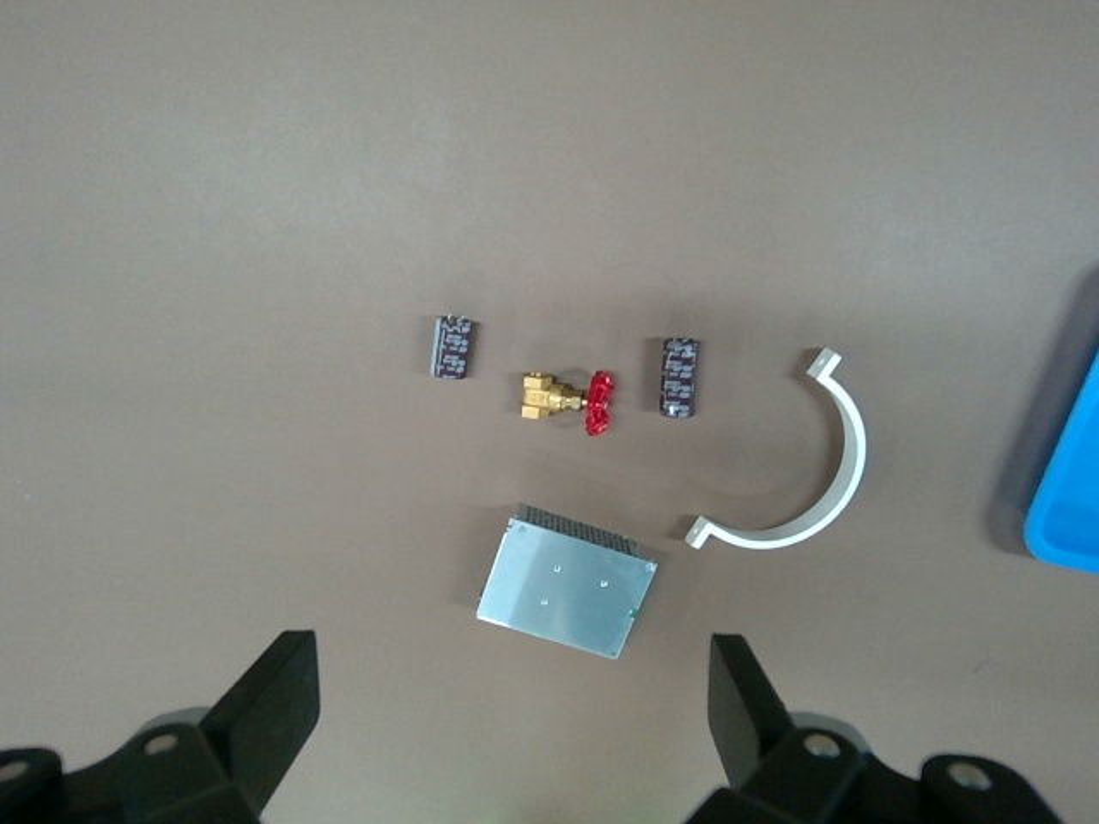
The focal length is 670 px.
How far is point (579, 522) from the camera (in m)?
0.589
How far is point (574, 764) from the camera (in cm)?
65.0
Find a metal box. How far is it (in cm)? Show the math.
Location: (570, 582)
Opposite edges: (495, 559), (639, 606)
Apparent size = √((639 − 495)² + (606 − 559)²) = 151 px
Real size ≈ 12.9 cm
Distance from the camera = focal length × real size / apparent size = 670 × 12.9 / 151 = 57.2 cm
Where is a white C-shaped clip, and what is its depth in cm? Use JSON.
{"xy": [826, 510], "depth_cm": 56.6}
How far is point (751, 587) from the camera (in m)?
0.605
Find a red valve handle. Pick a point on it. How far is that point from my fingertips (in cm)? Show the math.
Where the fingertips would meet: pixel (513, 670), depth ≈ 16.4 cm
Red valve handle: pixel (596, 419), depth ≈ 52.3 cm
Forward = object depth − fingertip depth = 52.3 − 16.4 = 35.9 cm
Right of the fingertips ≈ 4.3 cm
Down from the fingertips ≈ -6.2 cm
Straight-line distance = √(forward² + right² + down²) = √(35.9² + 4.3² + (-6.2)²) = 36.7 cm
